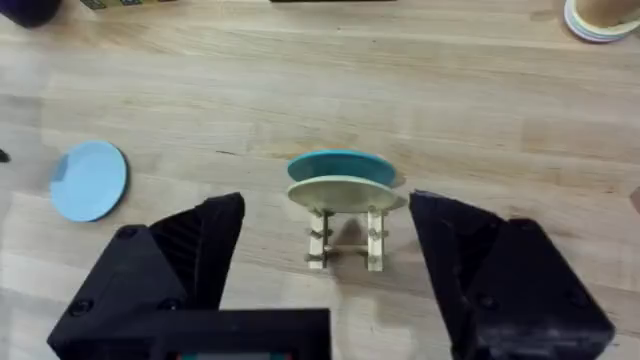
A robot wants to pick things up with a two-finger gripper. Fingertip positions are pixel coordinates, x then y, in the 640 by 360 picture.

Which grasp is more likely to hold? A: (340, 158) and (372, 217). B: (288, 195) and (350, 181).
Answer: A

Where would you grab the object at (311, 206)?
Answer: [[332, 262], [336, 170]]

